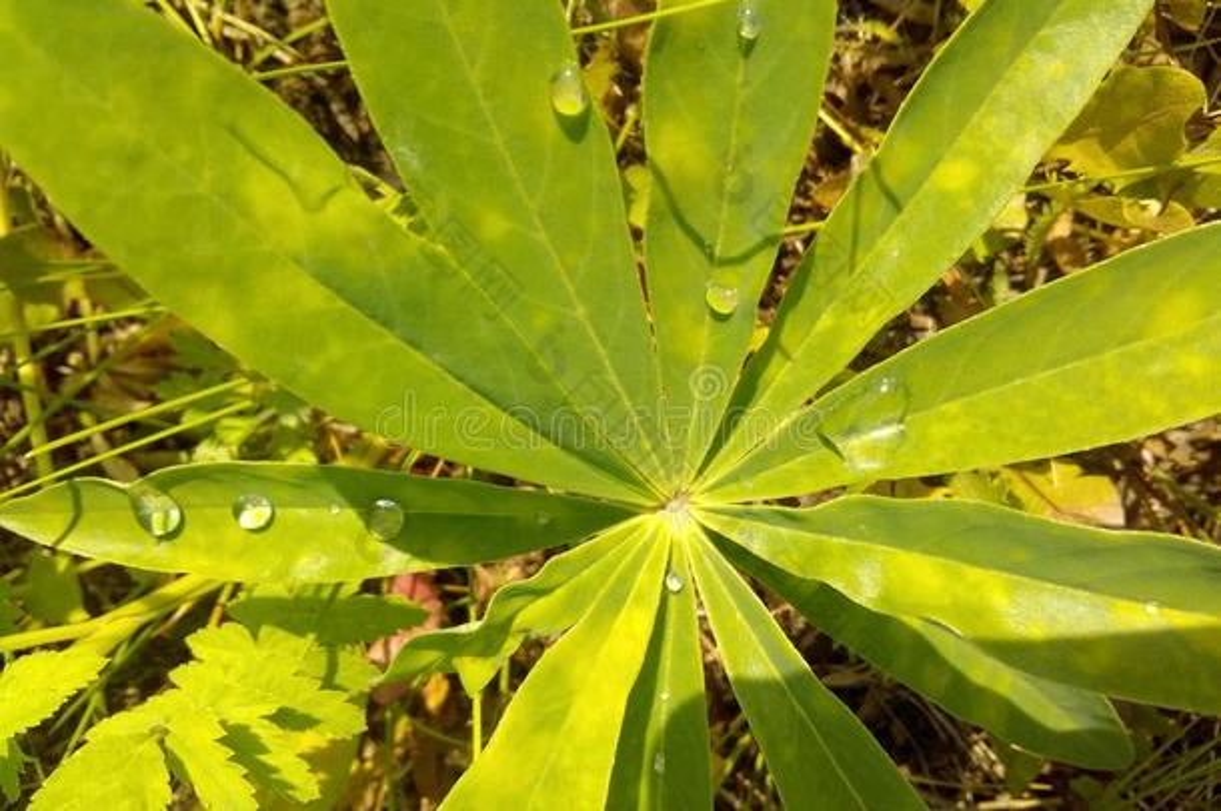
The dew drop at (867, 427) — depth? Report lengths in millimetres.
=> 156
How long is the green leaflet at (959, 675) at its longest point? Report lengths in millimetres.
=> 44
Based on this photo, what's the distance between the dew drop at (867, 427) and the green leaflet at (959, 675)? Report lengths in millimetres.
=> 26
